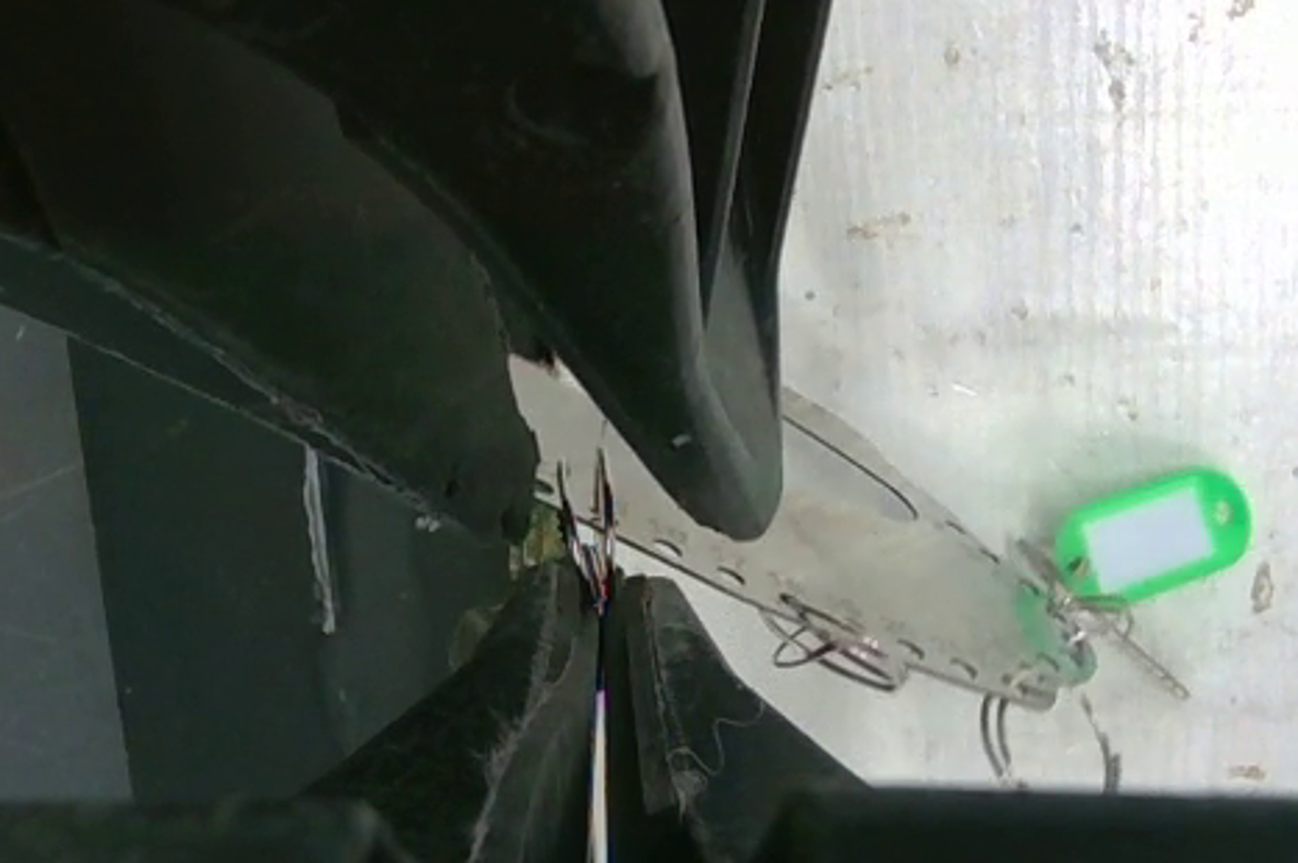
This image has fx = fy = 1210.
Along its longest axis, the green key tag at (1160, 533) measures four centimetres.
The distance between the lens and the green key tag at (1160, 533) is twenty-six centimetres.
